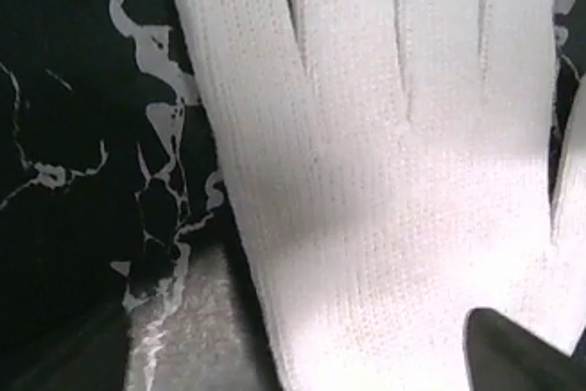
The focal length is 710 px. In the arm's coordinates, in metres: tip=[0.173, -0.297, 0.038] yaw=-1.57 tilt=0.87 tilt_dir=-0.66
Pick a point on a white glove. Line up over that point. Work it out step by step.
White glove: at (379, 104)
Where the gripper would land: (228, 290)
Error right in the picture ~ 0.040 m
Error up in the picture ~ 0.044 m
Picture right, in the arm's axes = (cos(yaw), sin(yaw)) = (cos(-1.57), sin(-1.57)) = (0.001, -1.000)
Picture up, in the arm's axes = (-sin(yaw), cos(yaw)) = (1.000, 0.001)
Move = error right * picture right + error up * picture up = 0.040 * (0.001, -1.000) + 0.044 * (1.000, 0.001) = (0.044, -0.040) m
New position = tip + move = (0.173, -0.297) + (0.044, -0.040) = (0.217, -0.337) m
Distance to move = sqrt(0.044**2 + (-0.040)**2) = 0.059 m
Lined up before moving (within 0.02 m)? 0.059 >= 0.02, so no
